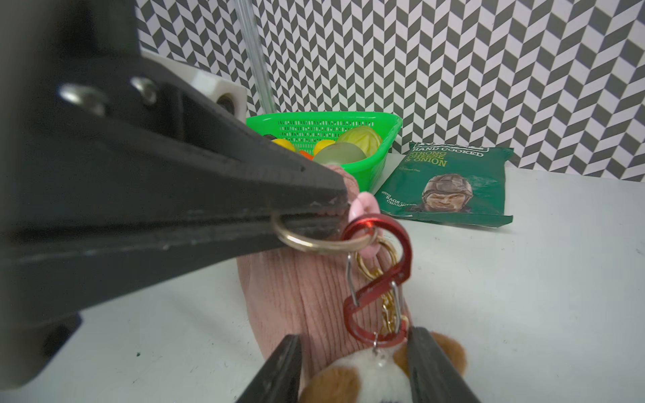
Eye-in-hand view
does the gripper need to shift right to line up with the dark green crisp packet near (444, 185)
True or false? true
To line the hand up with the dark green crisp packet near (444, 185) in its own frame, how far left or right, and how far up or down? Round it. right by 15 cm, down by 3 cm
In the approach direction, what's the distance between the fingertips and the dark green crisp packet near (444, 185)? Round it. 25 cm
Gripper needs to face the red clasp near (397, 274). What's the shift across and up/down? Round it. right by 2 cm, up by 3 cm
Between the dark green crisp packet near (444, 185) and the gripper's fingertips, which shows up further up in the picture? the dark green crisp packet near (444, 185)
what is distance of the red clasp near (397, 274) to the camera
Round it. 8 cm
